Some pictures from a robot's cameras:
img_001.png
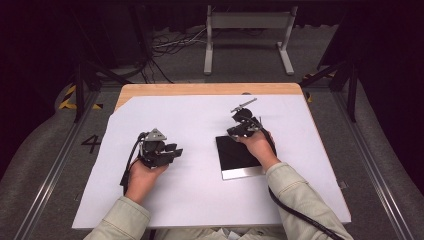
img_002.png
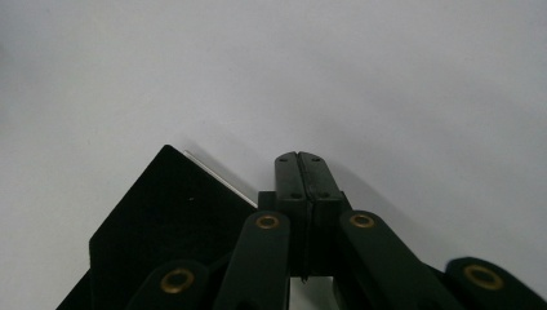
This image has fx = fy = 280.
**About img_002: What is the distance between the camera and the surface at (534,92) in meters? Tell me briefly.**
The surface at (534,92) sits about 0.114m away.

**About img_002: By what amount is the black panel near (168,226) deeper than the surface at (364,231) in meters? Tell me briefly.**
0.023m more distance.

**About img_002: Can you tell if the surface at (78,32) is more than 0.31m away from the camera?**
nope

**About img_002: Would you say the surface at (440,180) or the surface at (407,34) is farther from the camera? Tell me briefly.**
The surface at (407,34).

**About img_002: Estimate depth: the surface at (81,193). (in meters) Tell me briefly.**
It's 0.131m away.

